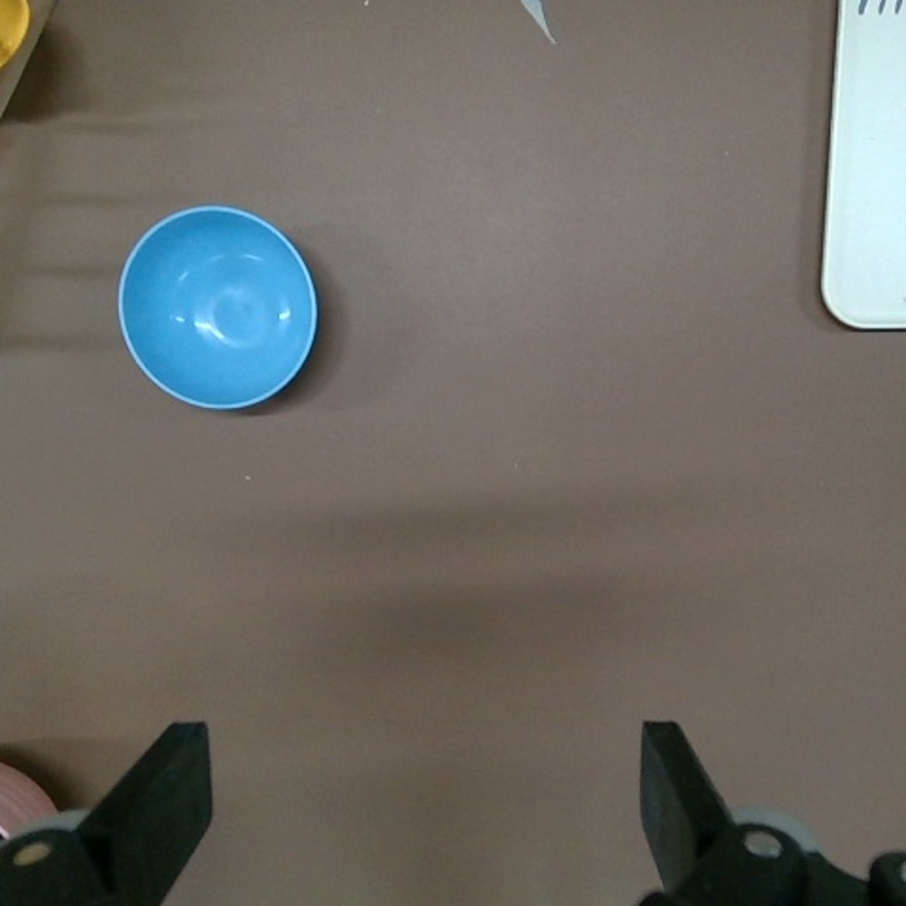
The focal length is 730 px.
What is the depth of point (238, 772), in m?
0.590
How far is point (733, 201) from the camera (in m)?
0.523
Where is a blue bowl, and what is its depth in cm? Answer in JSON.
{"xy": [218, 301], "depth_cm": 52.5}
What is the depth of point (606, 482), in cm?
55.3
